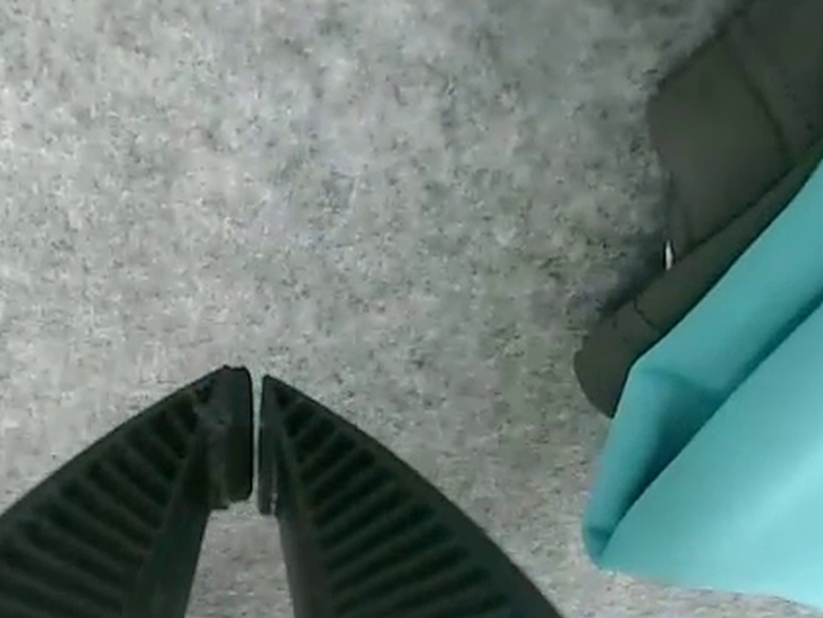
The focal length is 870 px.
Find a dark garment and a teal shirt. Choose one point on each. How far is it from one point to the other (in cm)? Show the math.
Dark garment: at (744, 121), depth ≈ 14.8 cm
Teal shirt: at (756, 467), depth ≈ 15.4 cm
Difference in the image plane ≈ 6.0 cm
Depth difference = 15.4 − 14.8 = 0.6 cm
Total distance = √(difference in the image plane² + depth difference²) = √(6.0² + 0.6²) = 6.0 cm
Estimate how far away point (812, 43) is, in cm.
14.0
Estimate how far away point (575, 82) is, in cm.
16.5
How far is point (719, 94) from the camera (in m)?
0.149
